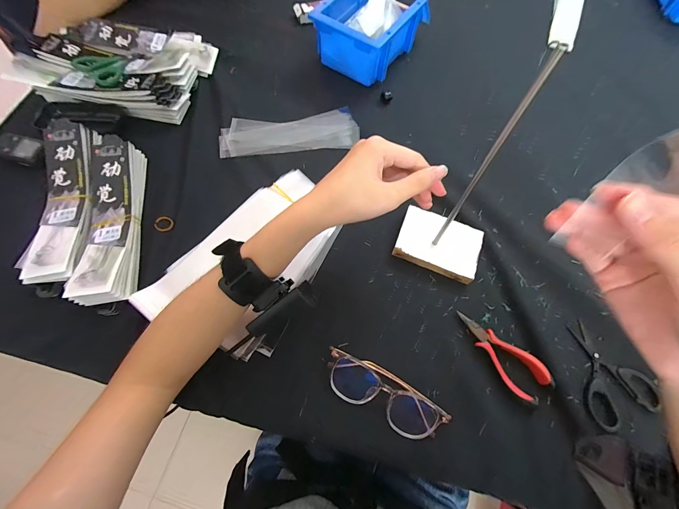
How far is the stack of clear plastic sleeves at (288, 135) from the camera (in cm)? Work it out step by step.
Edges: (218, 138), (359, 128)
Actual size parallel to the image plane: about 21.6 cm
Size in pixels = sqrt((359 - 218)^2 + (138 - 128)^2) = 141 px
Focal length: about 300 px
Depth = focal length * actual size / size in pixels = 300 * 21.6 / 141 = 46.0 cm
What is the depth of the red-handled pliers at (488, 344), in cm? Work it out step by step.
Edges: (456, 311), (547, 386)
Actual size parallel to the image plane: about 13.3 cm
Size in pixels = sqrt((547 - 456)^2 + (386 - 311)^2) = 118 px
Depth = focal length * actual size / size in pixels = 300 * 13.3 / 118 = 33.8 cm
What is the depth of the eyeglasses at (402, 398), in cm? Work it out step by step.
Edges: (330, 348), (449, 421)
Actual size parallel to the image plane: about 14.6 cm
Size in pixels = sqrt((449 - 330)^2 + (421 - 348)^2) = 140 px
Depth = focal length * actual size / size in pixels = 300 * 14.6 / 140 = 31.3 cm
